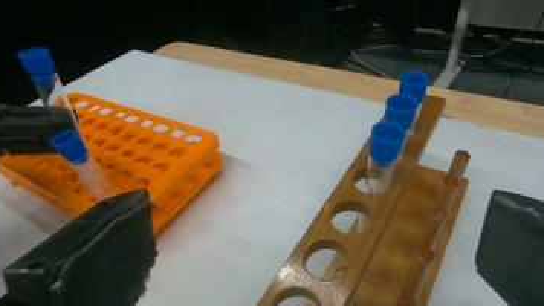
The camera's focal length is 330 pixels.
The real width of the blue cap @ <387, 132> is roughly 1.5 cm.
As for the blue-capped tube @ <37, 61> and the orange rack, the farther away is the orange rack.
